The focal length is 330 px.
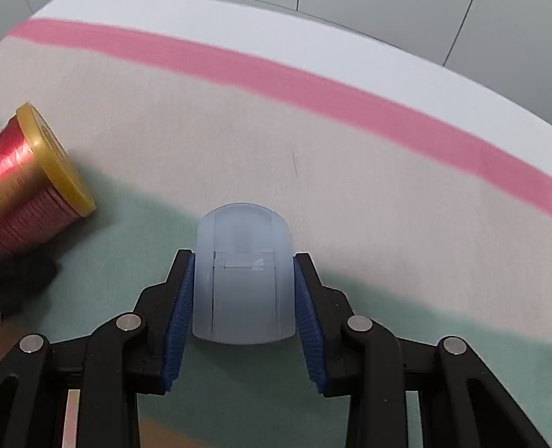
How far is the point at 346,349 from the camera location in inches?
3.05

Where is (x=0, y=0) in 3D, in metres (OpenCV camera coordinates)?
(-0.893, -0.700, 0.580)

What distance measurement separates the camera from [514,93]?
675mm

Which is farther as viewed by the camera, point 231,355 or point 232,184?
point 232,184

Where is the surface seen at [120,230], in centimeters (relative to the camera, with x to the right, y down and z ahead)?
(-6.1, 0.4, 12.0)

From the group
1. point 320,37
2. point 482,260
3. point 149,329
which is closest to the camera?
point 149,329

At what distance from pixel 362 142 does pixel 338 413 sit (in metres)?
0.116

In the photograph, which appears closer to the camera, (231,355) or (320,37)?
(231,355)

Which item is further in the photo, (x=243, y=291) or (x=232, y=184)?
(x=232, y=184)

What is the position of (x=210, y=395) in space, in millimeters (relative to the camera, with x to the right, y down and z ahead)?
(-20, 59, 99)

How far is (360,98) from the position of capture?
15.9cm

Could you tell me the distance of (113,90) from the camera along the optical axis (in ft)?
0.492

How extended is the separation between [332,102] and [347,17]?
31.69 inches

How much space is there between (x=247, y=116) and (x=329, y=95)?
46 mm

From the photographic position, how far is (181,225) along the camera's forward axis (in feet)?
0.404

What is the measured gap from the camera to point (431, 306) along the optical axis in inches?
4.63

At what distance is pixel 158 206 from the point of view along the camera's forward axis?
0.125 metres

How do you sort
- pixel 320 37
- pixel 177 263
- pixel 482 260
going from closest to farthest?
1. pixel 177 263
2. pixel 482 260
3. pixel 320 37

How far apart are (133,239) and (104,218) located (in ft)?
0.055

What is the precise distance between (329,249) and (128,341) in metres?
0.080

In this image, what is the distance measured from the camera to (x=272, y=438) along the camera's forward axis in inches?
3.73

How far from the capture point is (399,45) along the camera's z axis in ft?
2.487

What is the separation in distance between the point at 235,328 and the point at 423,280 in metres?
0.075
